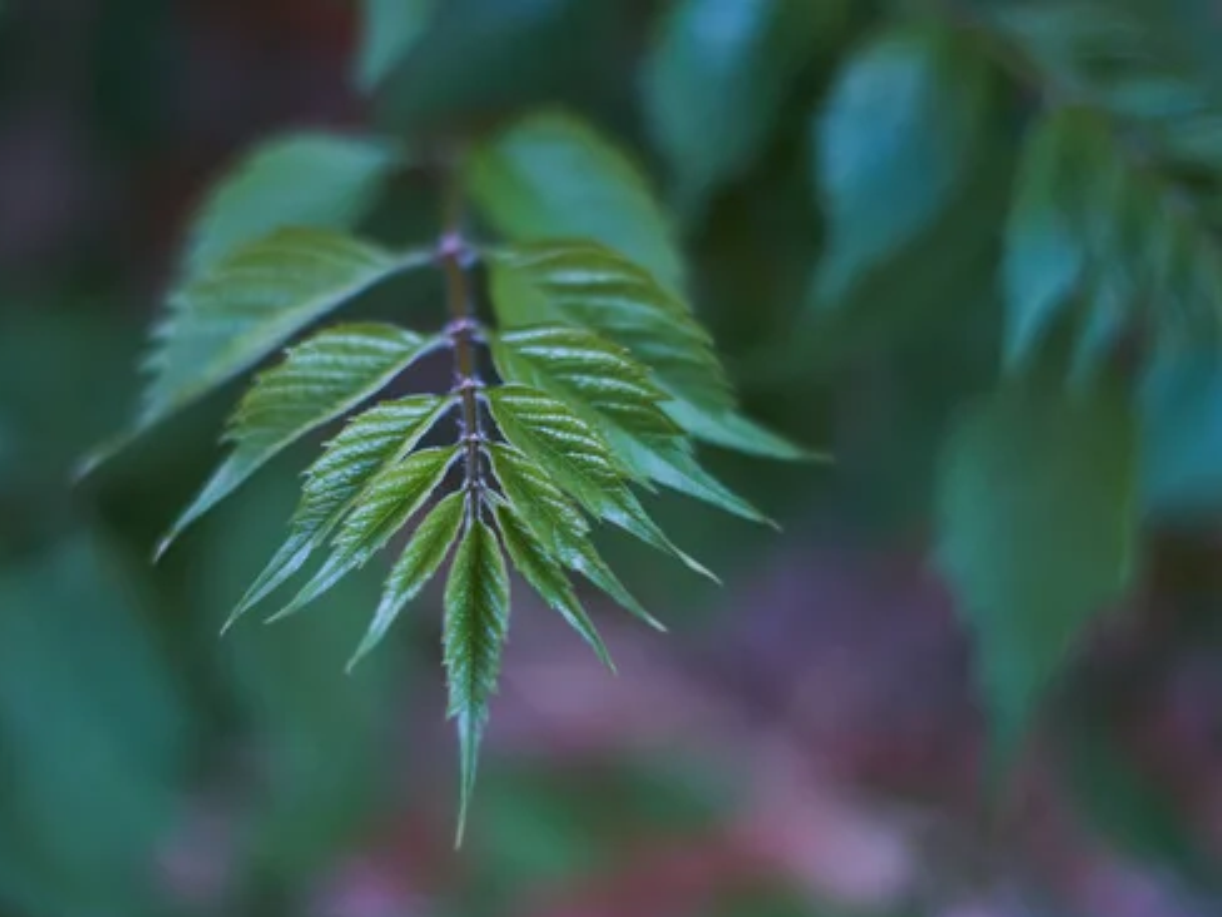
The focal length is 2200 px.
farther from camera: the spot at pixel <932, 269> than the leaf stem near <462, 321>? Yes
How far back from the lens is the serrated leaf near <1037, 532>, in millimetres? 409 mm.
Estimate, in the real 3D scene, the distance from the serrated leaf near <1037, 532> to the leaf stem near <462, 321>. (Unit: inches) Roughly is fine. That's roughly 6 in.
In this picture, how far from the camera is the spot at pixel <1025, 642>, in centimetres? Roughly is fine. 40 cm or so.
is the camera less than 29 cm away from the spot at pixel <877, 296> No
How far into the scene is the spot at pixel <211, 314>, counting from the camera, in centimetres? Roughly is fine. The depth is 34 cm.
